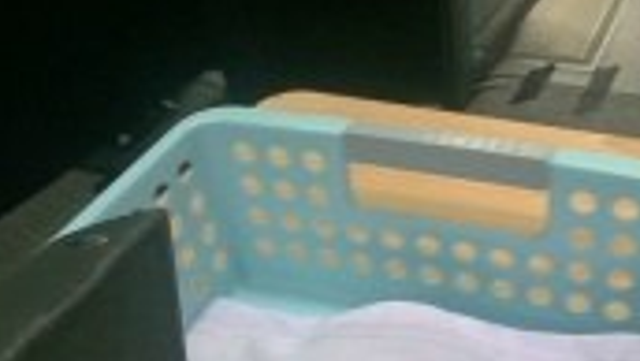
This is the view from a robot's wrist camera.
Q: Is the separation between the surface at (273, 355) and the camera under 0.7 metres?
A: yes
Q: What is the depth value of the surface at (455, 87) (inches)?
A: 58.9
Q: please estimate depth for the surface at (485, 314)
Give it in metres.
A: 0.318
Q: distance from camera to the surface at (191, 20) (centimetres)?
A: 157.3
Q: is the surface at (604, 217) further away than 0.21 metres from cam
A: yes
